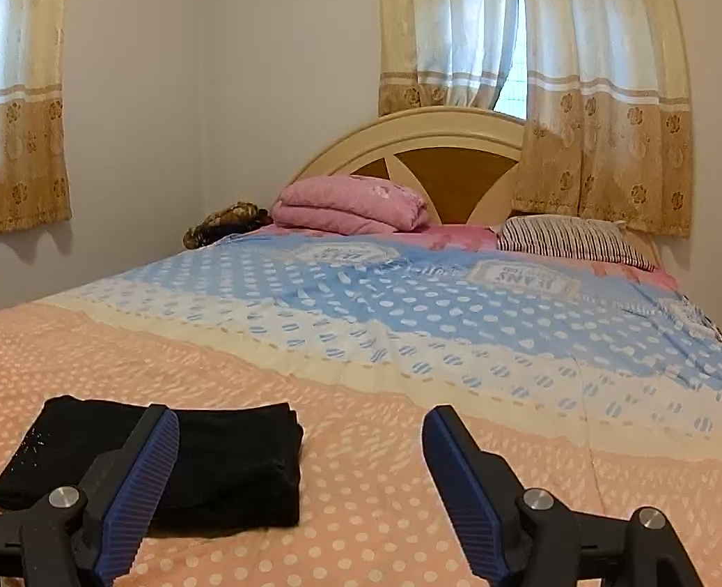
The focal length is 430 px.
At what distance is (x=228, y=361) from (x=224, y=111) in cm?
202.6

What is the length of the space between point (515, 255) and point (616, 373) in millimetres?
828

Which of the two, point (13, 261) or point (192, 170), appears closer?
point (13, 261)

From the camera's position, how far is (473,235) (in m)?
1.654

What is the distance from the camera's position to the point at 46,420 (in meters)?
0.360

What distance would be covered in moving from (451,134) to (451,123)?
4.8 cm

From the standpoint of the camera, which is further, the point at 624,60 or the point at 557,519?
the point at 624,60

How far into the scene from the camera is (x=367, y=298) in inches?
34.62

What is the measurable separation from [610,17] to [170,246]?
2480 millimetres

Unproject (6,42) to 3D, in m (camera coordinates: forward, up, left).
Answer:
(1.017, 1.008, 1.328)

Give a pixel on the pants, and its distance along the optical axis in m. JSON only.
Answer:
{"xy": [238, 466], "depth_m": 0.328}

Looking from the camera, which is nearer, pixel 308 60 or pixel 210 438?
pixel 210 438

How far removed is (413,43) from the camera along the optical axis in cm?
173.5

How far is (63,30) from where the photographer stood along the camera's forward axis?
1.270 meters

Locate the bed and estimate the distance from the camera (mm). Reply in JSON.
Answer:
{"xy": [398, 585], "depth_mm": 245}

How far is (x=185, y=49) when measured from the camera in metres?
1.965

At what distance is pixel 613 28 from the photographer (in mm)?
1363

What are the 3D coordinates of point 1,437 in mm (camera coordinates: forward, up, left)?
(342, -169, 405)

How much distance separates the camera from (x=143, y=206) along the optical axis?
1.918 metres
